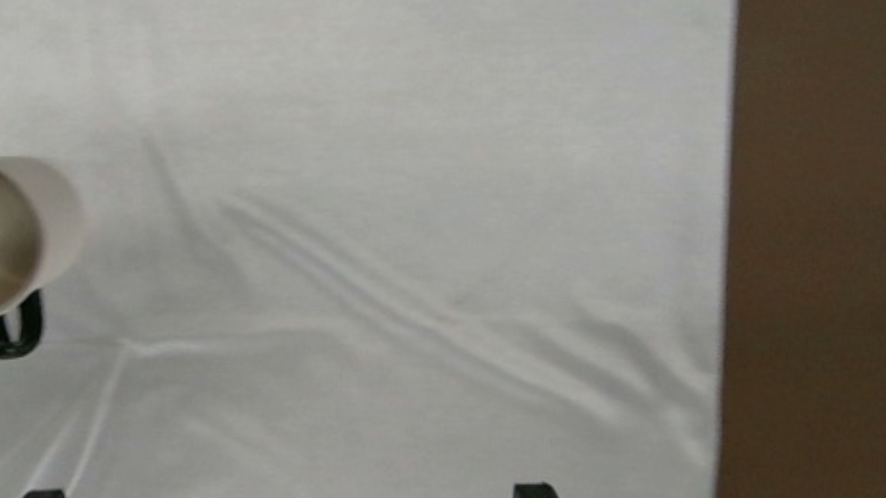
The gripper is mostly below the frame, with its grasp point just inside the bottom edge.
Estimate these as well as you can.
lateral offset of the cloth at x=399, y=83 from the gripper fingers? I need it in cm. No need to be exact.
Something like 5 cm to the right.
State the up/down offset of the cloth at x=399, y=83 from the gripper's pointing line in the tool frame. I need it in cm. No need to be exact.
Nudge it 11 cm up.
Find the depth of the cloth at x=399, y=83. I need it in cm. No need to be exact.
That's 46 cm.
